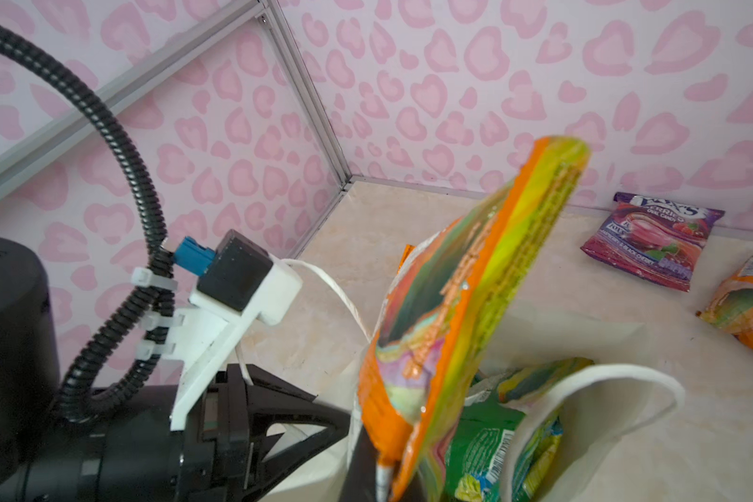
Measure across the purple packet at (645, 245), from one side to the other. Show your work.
Actual size ≈ 12.5 cm
Opposite edges: (633, 274), (665, 199)
Size in the image = √((665 - 633)² + (274 - 199)²) = 82 px
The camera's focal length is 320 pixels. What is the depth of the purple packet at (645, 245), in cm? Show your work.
Distance = focal length × actual size / size in the image = 320 × 12.5 / 82 = 48.8 cm
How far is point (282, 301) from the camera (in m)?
0.173
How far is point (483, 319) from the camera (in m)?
0.066
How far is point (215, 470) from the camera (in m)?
0.146
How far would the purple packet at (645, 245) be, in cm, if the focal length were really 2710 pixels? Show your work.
Distance = focal length × actual size / size in the image = 2710 × 12.5 / 82 = 413.1 cm
